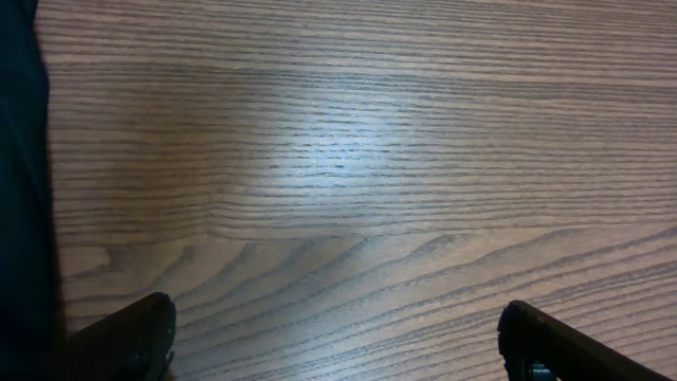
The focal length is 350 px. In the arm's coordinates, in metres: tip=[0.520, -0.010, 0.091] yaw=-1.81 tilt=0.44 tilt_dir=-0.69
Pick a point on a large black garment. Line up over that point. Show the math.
Large black garment: at (26, 274)
Where the gripper would land: (302, 242)
Offset right in the picture ≈ -0.124 m
Offset up in the picture ≈ -0.009 m
Picture right, in the arm's axes = (cos(yaw), sin(yaw)) = (cos(-1.81), sin(-1.81)) = (-0.237, -0.972)
Picture up, in the arm's axes = (-sin(yaw), cos(yaw)) = (0.972, -0.237)
Move = offset right × picture right + offset up × picture up = -0.124 × (-0.237, -0.972) + (-0.009) × (0.972, -0.237) = (0.021, 0.123) m
New position = tip + move = (0.520, -0.010) + (0.021, 0.123) = (0.541, 0.113) m
Length of the move = √(0.021² + 0.123²) = 0.125 m
Already lined up (within 0.02 m)? 0.125 ≥ 0.02, so no
